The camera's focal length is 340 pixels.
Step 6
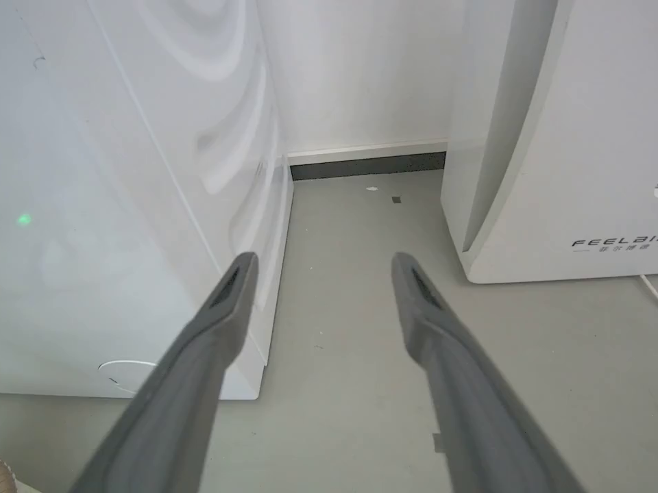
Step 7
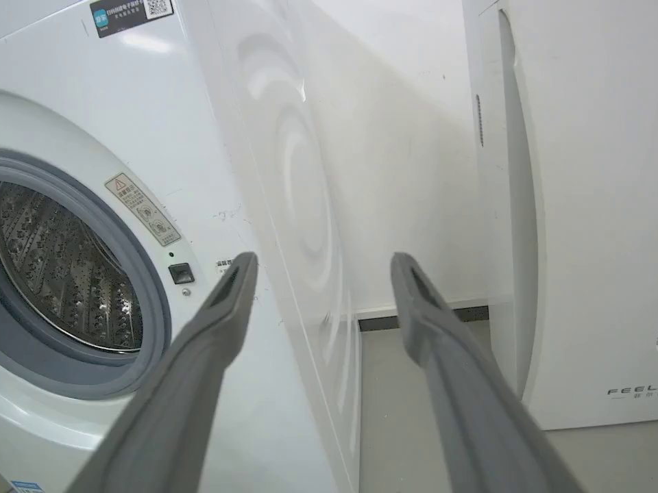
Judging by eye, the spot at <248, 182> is 11.9 inches from the camera.
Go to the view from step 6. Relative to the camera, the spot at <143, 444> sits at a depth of 2.1 inches.
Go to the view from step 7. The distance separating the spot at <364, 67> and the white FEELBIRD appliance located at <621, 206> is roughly 20.1 inches.
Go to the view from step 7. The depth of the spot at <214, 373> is 2.9 inches.
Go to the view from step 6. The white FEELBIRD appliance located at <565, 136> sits 12.9 inches from the camera.
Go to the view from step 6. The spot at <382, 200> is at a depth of 28.1 inches.
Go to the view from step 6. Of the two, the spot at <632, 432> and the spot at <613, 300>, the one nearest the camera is the spot at <632, 432>.
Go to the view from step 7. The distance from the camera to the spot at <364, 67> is 27.1 inches.
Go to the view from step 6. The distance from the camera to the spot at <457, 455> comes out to 2.6 inches.
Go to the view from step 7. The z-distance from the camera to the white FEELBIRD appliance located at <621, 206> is 15.8 inches.
